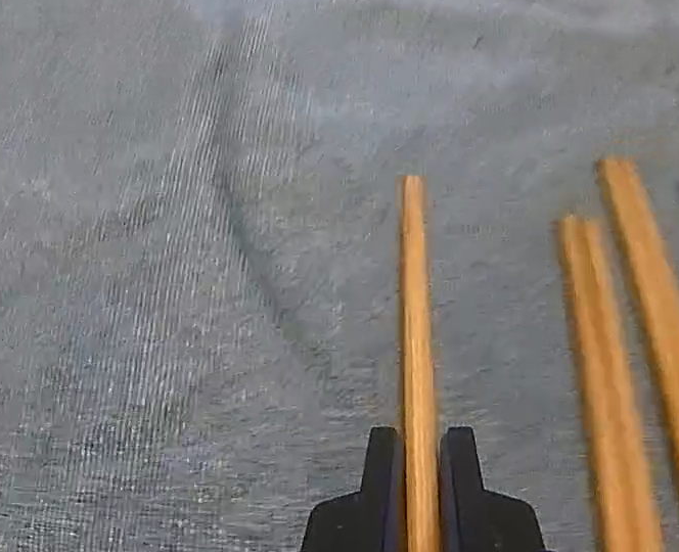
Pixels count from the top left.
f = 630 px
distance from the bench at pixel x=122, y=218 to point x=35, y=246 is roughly 25 millimetres
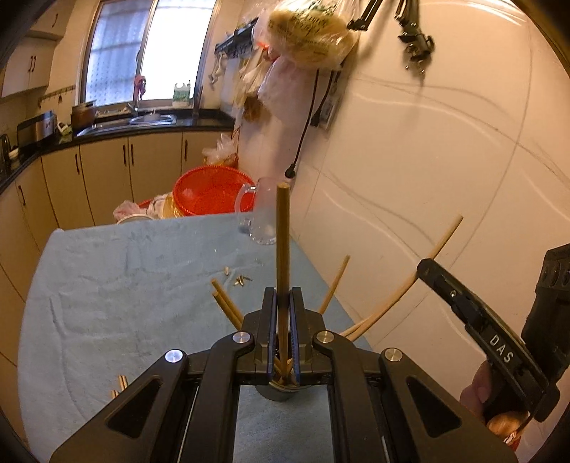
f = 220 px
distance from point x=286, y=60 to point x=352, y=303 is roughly 735 millimetres
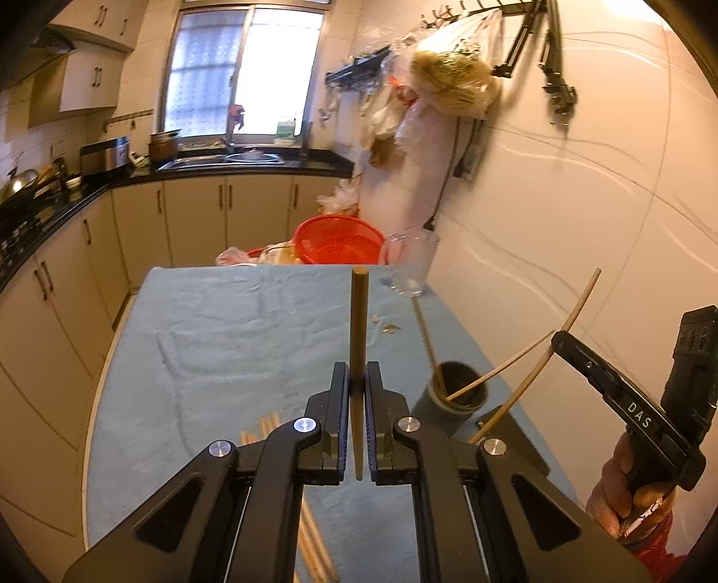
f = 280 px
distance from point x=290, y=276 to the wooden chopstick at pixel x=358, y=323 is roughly 545 millimetres
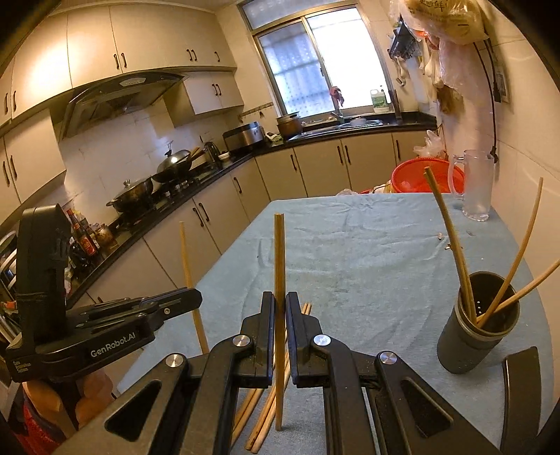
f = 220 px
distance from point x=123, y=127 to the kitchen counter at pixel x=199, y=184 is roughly 843 millimetres
